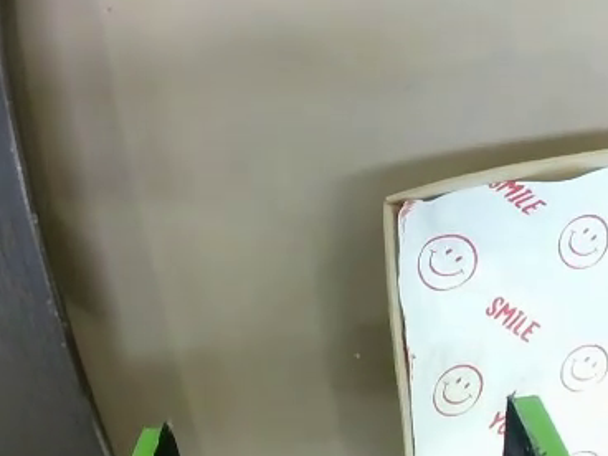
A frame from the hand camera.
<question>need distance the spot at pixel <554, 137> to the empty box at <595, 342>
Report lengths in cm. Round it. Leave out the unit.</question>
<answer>7</answer>
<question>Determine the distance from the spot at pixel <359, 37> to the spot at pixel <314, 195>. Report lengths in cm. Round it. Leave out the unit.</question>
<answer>5</answer>
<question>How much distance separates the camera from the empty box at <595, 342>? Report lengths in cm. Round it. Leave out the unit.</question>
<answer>18</answer>
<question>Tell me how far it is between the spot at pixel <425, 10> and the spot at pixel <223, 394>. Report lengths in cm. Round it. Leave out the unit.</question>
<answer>13</answer>
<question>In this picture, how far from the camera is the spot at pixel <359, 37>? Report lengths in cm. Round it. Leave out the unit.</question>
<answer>16</answer>
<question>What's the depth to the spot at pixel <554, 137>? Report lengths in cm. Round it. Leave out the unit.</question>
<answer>17</answer>
